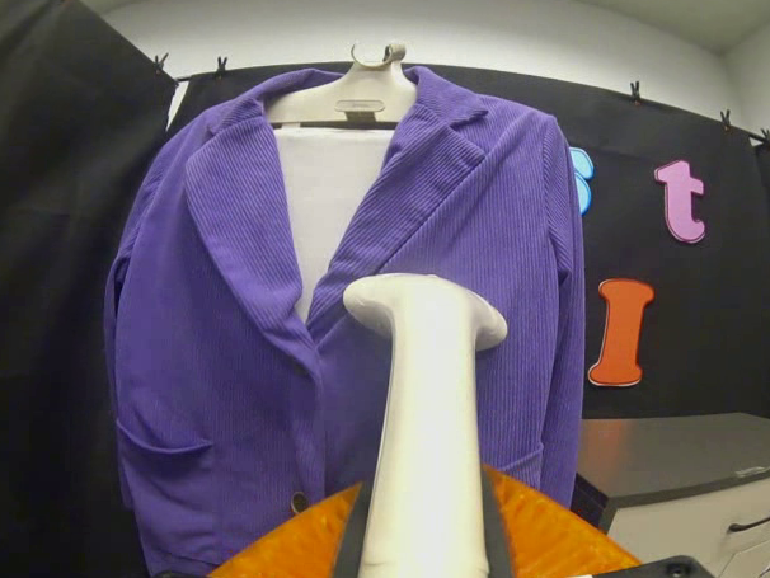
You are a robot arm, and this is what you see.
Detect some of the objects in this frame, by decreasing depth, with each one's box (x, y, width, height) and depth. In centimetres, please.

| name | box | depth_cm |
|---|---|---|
| pink letter | [654, 160, 52, 84] | 103.3 |
| orange letter | [588, 278, 66, 109] | 100.6 |
| white clothes hanger | [266, 41, 151, 87] | 37.2 |
| purple corduroy jacket | [104, 67, 480, 507] | 29.9 |

